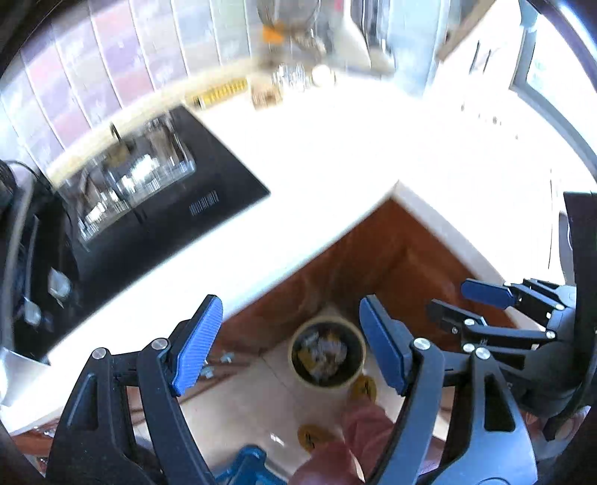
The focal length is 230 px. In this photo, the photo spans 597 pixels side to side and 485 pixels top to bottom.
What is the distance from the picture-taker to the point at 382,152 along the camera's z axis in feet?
1.18

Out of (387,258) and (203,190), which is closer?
(203,190)

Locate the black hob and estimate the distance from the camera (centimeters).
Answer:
[157,209], 29.9 centimeters

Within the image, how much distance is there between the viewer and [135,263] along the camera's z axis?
0.836 feet

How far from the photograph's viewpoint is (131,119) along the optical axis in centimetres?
47.5

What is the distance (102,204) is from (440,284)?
1.981 feet

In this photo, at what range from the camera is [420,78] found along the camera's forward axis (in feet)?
1.05

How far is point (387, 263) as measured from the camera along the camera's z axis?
45.3 centimetres

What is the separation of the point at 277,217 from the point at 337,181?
10.6 centimetres

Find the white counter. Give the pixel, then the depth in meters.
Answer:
[336, 157], 0.352 meters

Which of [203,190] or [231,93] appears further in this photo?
[231,93]

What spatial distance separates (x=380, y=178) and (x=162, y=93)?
62.2 centimetres

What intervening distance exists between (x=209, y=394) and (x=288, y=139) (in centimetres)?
100.6

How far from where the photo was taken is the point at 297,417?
2.387 ft

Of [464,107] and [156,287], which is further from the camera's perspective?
[464,107]

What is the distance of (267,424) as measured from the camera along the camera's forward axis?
714 mm

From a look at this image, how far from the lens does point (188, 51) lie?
0.44 m

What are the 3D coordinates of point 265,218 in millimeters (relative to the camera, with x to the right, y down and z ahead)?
(-35, -25, 291)

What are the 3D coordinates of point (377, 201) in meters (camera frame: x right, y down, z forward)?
(0.120, -0.052, 0.311)
